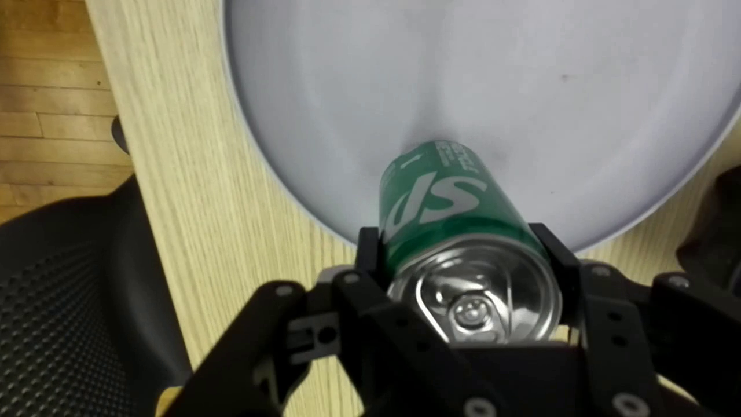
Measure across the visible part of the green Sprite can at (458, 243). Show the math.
Physical size ≈ 4.9 cm
Edges: (384, 253), (532, 234)
Size in pixels = √((532 - 384)² + (253 - 234)²) = 149 px
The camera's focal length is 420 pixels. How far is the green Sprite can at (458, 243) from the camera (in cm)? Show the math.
Distance from the camera = focal length · physical size / size in pixels = 420 · 4.9 / 149 = 13.8 cm
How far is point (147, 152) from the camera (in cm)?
24.1
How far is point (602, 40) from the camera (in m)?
0.215
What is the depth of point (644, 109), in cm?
23.0
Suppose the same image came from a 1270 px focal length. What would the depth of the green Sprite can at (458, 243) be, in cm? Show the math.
Distance from the camera = focal length · physical size / size in pixels = 1270 · 4.9 / 149 = 41.8 cm
